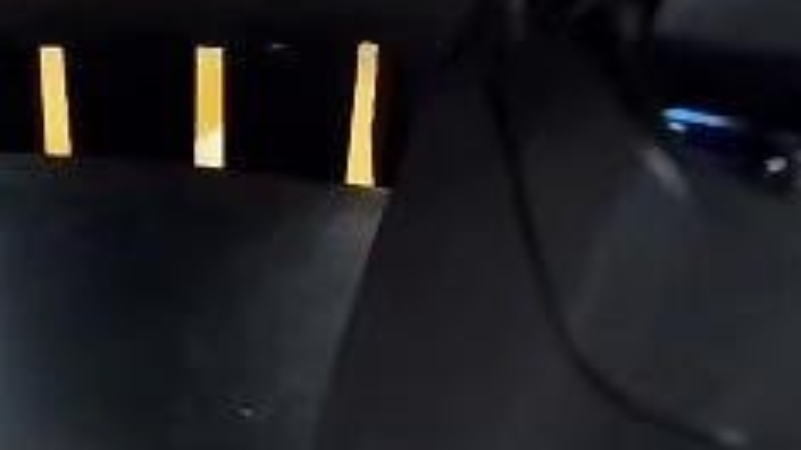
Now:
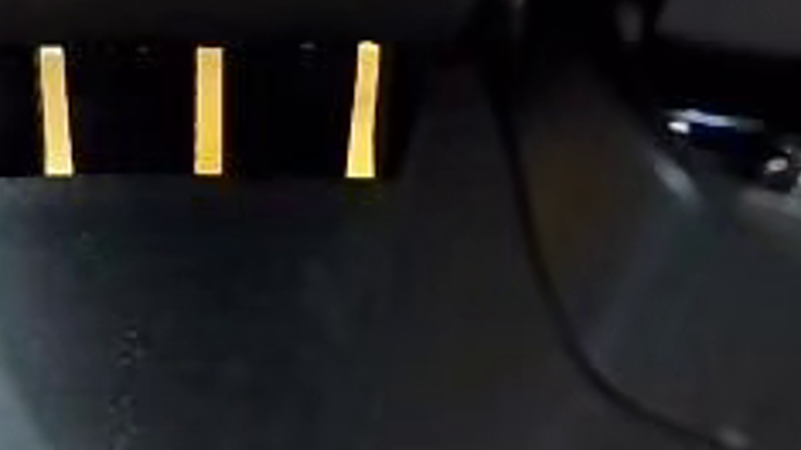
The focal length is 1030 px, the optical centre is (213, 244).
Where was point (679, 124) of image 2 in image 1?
on the gripper
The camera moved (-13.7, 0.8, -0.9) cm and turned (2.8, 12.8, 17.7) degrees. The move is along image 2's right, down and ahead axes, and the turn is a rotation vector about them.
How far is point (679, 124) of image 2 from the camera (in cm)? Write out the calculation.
Match in image 1: it moves with the camera, so can't triangulate
Depth: about 5.4 cm
